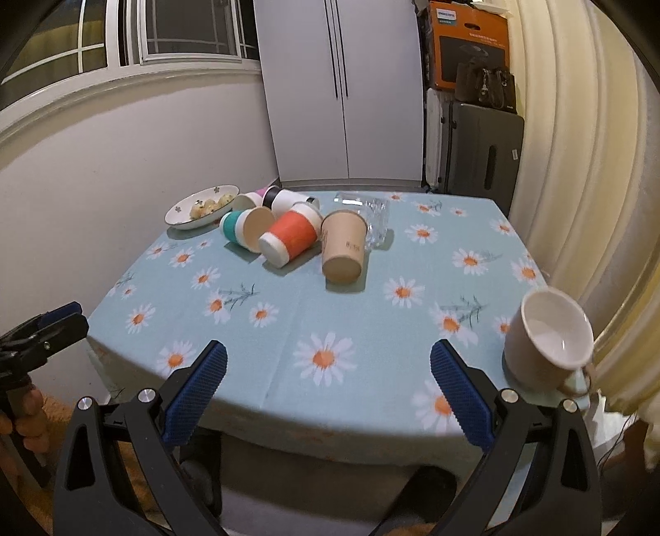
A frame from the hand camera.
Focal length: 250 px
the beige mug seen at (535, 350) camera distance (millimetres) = 155
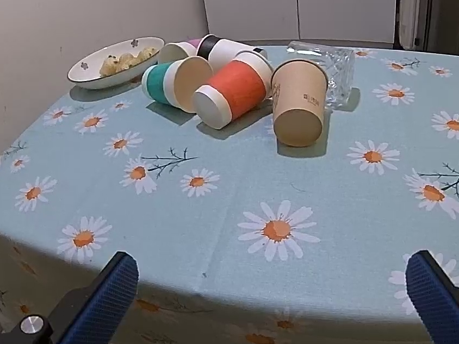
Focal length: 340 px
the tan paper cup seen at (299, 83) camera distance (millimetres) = 353
